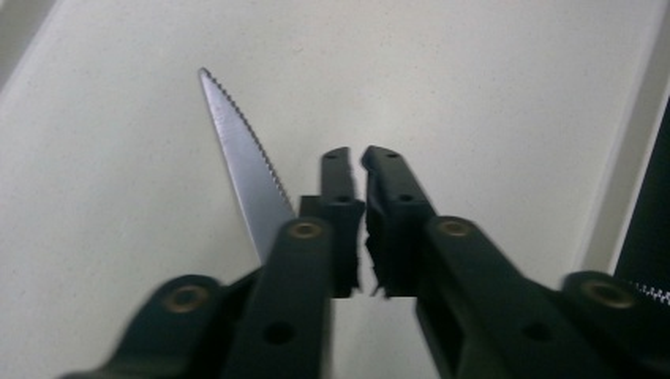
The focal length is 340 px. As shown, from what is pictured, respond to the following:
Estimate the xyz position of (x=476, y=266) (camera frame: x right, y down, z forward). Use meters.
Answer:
(0.026, 0.014, 0.061)

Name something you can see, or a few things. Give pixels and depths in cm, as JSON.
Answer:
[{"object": "knife", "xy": [240, 153], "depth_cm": 13.8}]

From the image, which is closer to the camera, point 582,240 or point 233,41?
point 233,41

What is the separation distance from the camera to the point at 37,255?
0.124 metres

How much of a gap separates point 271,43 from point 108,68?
6.4 cm

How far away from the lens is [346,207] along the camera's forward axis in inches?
3.13

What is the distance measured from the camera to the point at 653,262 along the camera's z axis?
156 mm

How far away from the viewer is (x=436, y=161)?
6.01 inches

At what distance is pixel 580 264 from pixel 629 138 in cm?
6.8

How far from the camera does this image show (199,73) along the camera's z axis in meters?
0.138

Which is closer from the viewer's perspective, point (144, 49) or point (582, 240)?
point (144, 49)

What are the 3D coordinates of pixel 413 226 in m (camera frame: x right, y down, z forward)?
(0.018, 0.009, 0.077)

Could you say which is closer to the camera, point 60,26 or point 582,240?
point 60,26

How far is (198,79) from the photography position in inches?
5.42

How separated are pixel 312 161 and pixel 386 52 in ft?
0.196

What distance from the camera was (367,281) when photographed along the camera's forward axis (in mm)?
143

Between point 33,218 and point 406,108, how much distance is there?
153 millimetres

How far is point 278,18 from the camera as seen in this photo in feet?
0.476
